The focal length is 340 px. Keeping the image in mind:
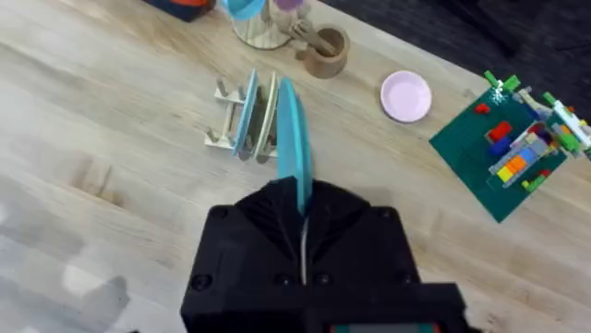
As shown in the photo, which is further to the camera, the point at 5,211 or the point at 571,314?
the point at 571,314

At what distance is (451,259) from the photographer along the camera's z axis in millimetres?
489

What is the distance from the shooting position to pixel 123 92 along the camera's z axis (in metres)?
0.48

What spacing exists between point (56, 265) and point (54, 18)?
0.35 metres

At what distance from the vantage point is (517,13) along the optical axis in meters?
1.53

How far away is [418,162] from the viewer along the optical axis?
19.95 inches

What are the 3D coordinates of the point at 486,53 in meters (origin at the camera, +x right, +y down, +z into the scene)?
(0.822, -0.478, 1.486)

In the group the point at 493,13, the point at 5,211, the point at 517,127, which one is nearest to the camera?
the point at 5,211

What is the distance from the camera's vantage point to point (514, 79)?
0.53m

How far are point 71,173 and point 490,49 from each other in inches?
64.20

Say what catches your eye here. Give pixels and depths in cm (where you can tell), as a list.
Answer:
- pink plate (406, 96): 51.2 cm
- dish rack (223, 139): 47.1 cm
- turquoise plate (294, 139)
- tan cup (325, 54): 47.9 cm

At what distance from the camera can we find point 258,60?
1.669 feet

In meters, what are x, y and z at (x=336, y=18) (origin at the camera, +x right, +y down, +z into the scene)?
(0.058, -0.226, 0.532)

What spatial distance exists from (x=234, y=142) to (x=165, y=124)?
10.7 centimetres

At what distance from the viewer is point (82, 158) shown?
464 mm

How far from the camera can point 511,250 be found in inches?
19.64

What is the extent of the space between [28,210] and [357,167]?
1.482ft

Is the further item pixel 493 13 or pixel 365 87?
pixel 493 13
